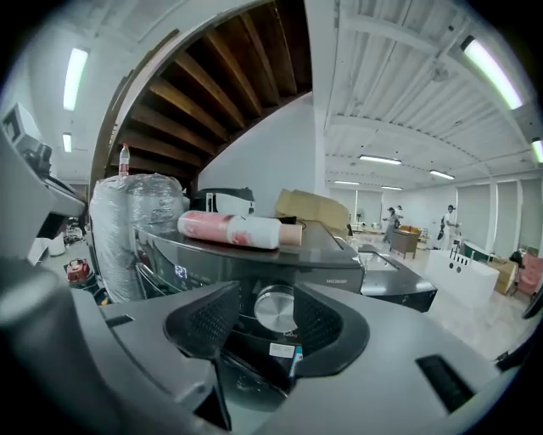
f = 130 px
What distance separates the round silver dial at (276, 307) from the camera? 12.9 cm
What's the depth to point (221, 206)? 117.5 cm
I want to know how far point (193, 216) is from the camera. 20.7 cm
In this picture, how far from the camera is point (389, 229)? 348.6 cm
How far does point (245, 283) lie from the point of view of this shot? 14.9 cm
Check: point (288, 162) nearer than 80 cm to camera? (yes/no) No
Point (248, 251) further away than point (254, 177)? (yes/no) No
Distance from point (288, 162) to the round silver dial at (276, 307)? 163.0 cm
